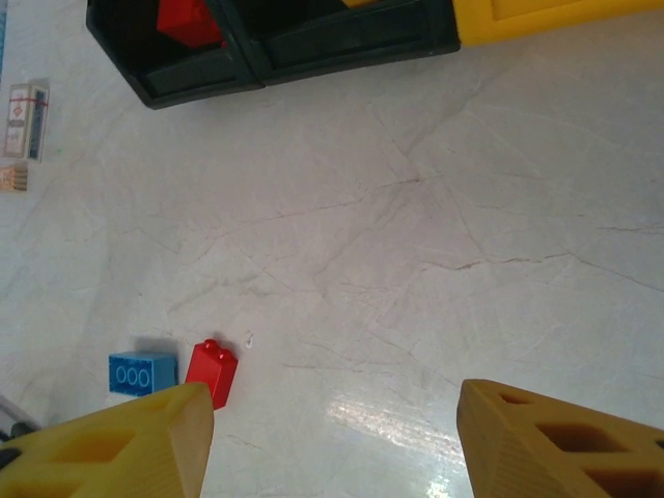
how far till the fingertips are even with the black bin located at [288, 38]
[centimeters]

Still 18.0cm.

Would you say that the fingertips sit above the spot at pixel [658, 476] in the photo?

Yes.

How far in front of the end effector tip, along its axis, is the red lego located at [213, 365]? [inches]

The red lego located at [213, 365] is 6.0in ahead.

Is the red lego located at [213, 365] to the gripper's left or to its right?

It's left for the red lego located at [213, 365].

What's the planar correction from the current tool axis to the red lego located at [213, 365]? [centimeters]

Aligning the claw with the red lego located at [213, 365] in the gripper's own frame takes 8.2cm to the left and 12.6cm down.

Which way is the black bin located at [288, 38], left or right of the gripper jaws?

Left, no doubt.

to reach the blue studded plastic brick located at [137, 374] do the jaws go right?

No

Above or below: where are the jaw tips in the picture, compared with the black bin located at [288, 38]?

In the picture, the jaw tips are below the black bin located at [288, 38].

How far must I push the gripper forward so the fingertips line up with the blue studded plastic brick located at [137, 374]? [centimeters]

17.9cm in the pointing direction.

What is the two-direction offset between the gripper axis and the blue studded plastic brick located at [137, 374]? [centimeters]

It's 15.4cm to the left and 16.0cm down in the gripper's frame.

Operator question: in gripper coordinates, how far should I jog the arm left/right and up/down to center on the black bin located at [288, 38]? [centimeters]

The in-plane displacement from the gripper axis to the black bin located at [288, 38] amounts to 2.3cm to the left and 7.8cm up.

